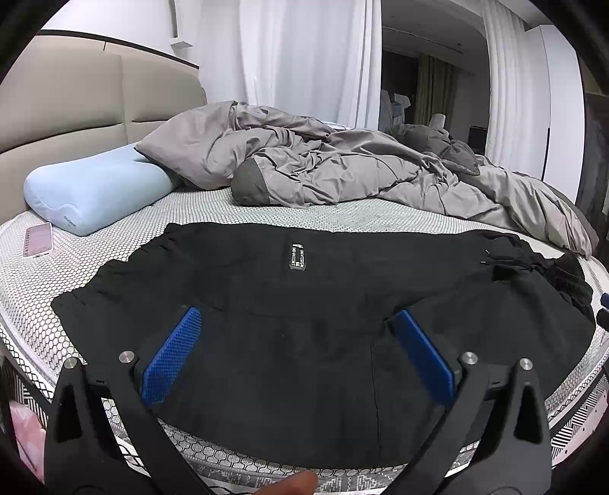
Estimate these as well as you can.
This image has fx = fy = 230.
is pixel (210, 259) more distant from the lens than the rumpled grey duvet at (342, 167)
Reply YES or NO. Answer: NO
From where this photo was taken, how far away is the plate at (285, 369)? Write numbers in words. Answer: no plate in view
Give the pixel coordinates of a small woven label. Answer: (298, 256)
